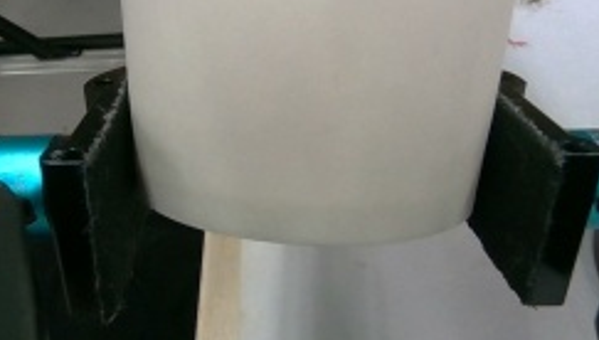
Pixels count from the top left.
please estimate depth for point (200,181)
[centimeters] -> About 8.2 centimeters
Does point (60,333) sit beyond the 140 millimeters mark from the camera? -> Yes
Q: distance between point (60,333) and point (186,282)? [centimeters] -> About 8.3 centimeters
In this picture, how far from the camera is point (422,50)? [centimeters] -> About 7.4 centimeters
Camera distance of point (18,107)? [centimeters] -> About 123.9 centimeters
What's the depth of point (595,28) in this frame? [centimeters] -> About 29.7 centimeters
